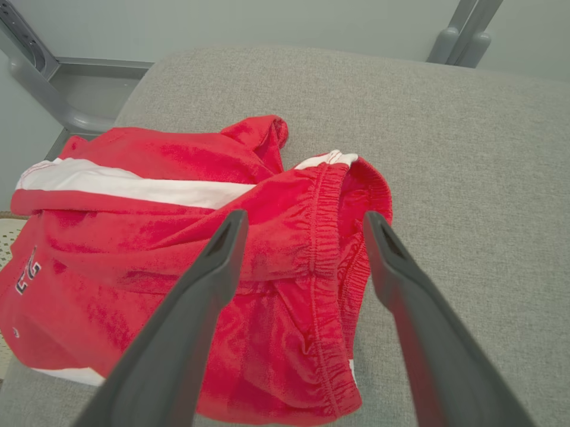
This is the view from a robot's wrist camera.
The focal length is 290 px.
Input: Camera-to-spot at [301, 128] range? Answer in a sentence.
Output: The spot at [301, 128] appears at a camera distance of 0.284 meters.
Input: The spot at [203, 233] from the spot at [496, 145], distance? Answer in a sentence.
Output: The direct distance between the spot at [203, 233] and the spot at [496, 145] works out to 0.289 meters.
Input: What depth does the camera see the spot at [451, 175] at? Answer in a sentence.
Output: Along the camera's viewing axis, the spot at [451, 175] is 0.257 meters out.
